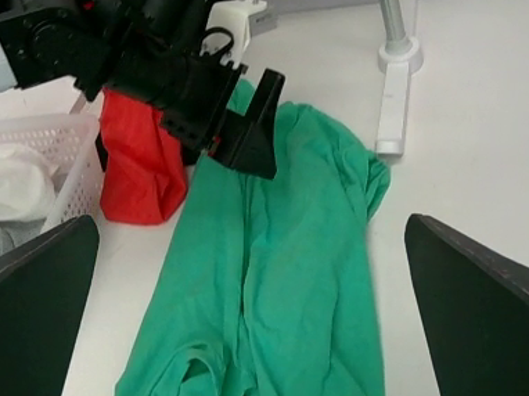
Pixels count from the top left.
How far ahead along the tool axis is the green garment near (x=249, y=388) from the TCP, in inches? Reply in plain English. The green garment is 2.5 in ahead.
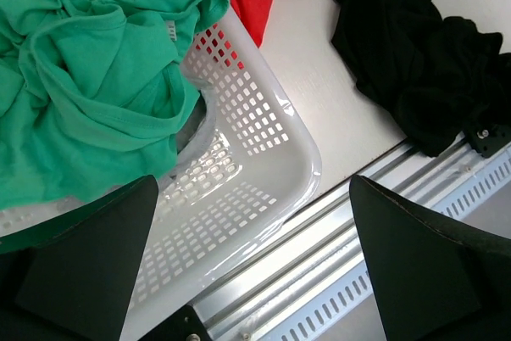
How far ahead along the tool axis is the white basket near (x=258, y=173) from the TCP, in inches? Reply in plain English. The white basket is 4.2 in ahead.
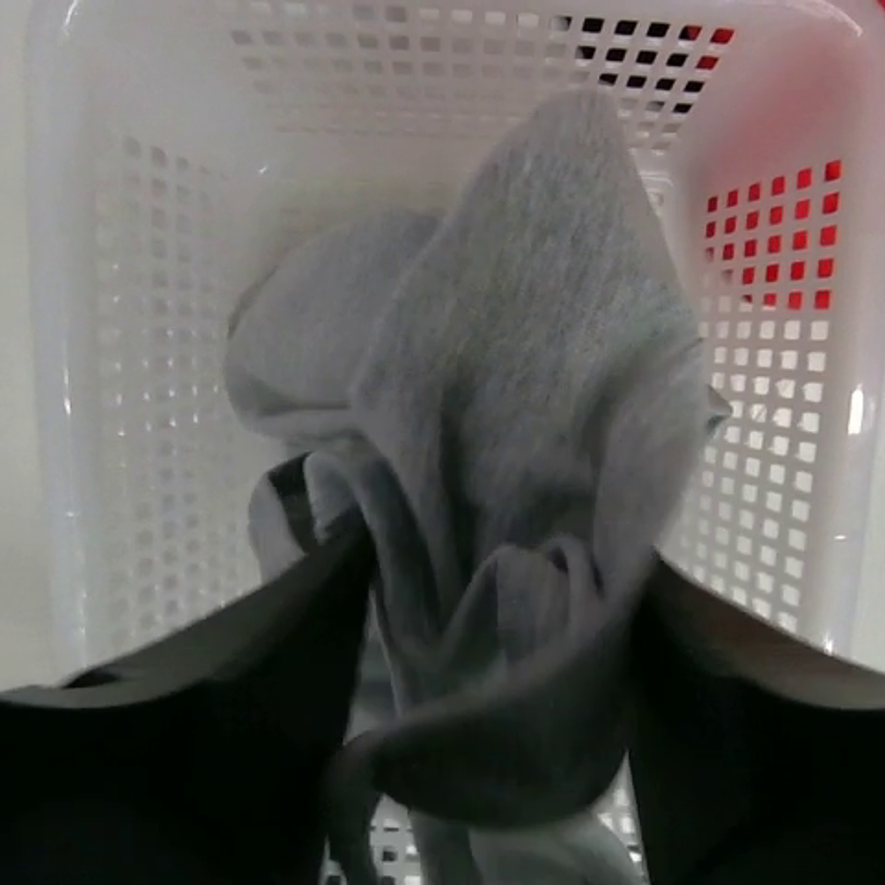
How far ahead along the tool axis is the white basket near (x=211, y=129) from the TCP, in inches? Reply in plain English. The white basket near (x=211, y=129) is 7.2 in ahead.
